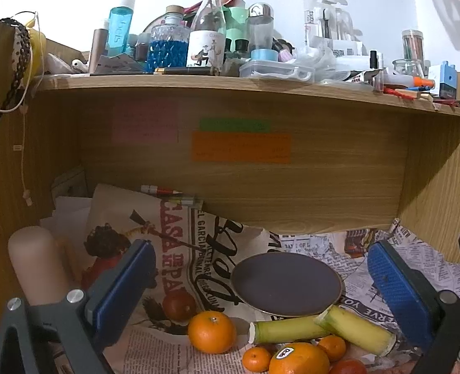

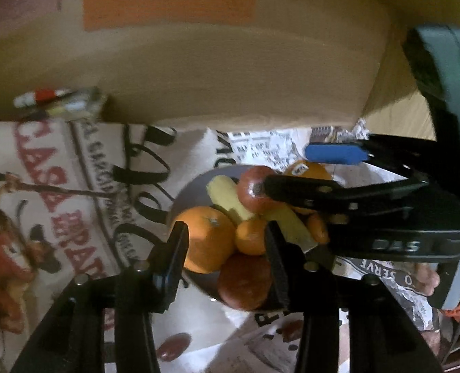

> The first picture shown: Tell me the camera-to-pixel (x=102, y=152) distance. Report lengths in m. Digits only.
0.51
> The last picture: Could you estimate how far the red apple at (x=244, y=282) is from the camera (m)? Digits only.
0.15
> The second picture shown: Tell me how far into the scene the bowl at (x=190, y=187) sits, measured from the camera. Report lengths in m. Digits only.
0.25
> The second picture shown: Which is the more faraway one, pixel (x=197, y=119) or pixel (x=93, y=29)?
pixel (x=197, y=119)
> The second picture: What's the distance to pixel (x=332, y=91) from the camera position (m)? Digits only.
0.33
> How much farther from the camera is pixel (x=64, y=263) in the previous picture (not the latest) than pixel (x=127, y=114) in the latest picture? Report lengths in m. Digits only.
0.10
